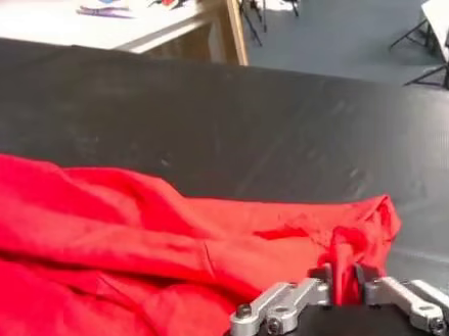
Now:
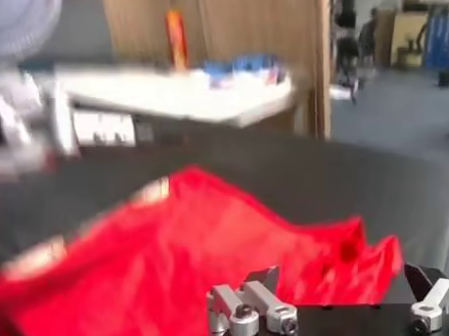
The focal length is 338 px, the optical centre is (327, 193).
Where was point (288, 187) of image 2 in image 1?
[170, 111]
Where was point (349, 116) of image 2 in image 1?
[288, 33]
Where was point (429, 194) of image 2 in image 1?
[291, 108]
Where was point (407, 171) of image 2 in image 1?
[282, 88]
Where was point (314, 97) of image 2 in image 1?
[226, 15]
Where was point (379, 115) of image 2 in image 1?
[323, 28]
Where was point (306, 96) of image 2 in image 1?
[217, 14]
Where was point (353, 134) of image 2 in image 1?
[294, 50]
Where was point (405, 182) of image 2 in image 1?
[276, 98]
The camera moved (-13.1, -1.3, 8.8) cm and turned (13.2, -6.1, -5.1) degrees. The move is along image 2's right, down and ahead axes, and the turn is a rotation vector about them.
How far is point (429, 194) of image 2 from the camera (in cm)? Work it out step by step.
Same point in image 1: (291, 108)
Lens distortion: small
With the camera's turn undone = (291, 108) rotated by (-13.2, 6.1, 5.1) degrees = (332, 187)
Disparity in x = 332 - 429 = -97 px
Pixels from centre = 332 - 327 = 5 px
Depth = (focal length · move right - pixels from centre · move ahead) / disparity = (338 · (-13.1) - 5 · 8.8) / (-97) = (-4427.8 - 44) / (-97) = -4471.8 / (-97) = 46.1 cm
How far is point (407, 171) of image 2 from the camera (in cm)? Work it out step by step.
Same point in image 1: (282, 88)
Lens distortion: small
With the camera's turn undone = (282, 88) rotated by (-13.2, 6.1, 5.1) degrees = (325, 168)
Disparity in x = 325 - 407 = -82 px
Pixels from centre = 325 - 327 = -2 px
Depth = (focal length · move right - pixels from centre · move ahead) / disparity = (338 · (-13.1) - (-2) · 8.8) / (-82) = (-4427.8 - (-17.6)) / (-82) = -4410.2 / (-82) = 53.8 cm
